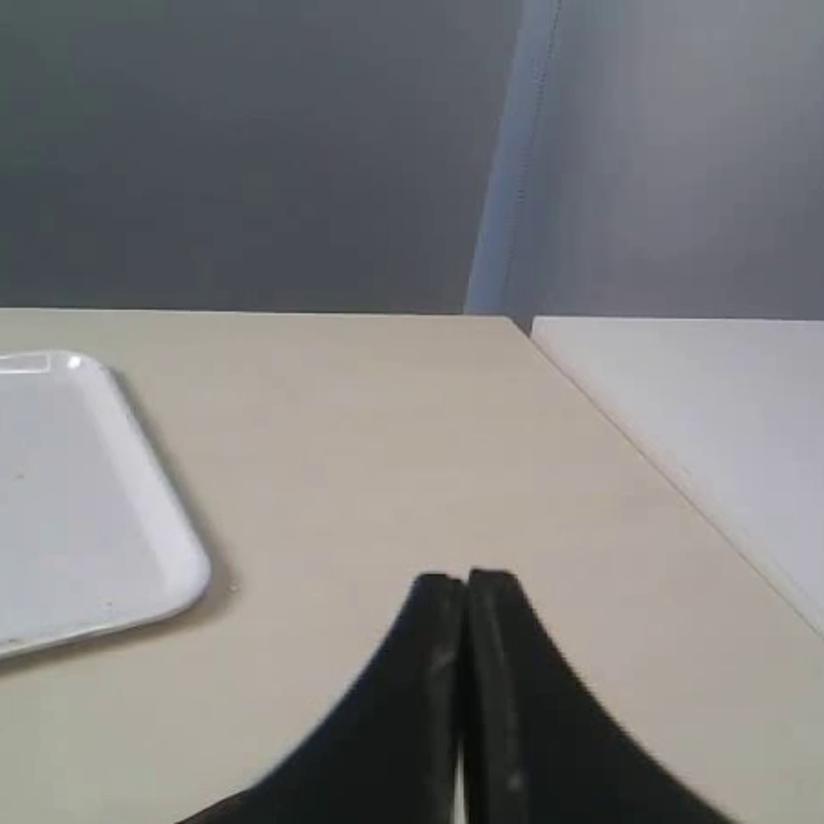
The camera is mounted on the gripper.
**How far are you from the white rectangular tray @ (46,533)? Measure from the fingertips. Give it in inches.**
about 14.2 in

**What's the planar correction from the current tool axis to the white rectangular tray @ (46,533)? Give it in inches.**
7.7 in left and 5.3 in down

